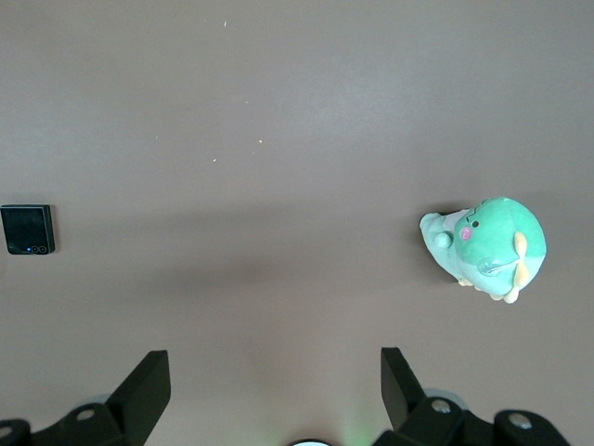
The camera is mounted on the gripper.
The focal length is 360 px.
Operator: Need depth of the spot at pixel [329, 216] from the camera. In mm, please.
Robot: 593 mm.
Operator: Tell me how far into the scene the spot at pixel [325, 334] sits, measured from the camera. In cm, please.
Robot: 63.8 cm.
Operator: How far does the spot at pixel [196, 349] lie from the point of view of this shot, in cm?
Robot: 64.7 cm.
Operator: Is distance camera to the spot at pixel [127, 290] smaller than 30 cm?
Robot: No.
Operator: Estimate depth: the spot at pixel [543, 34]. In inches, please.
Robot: 20.9 in.
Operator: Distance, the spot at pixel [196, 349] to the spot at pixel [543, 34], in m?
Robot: 0.759 m.
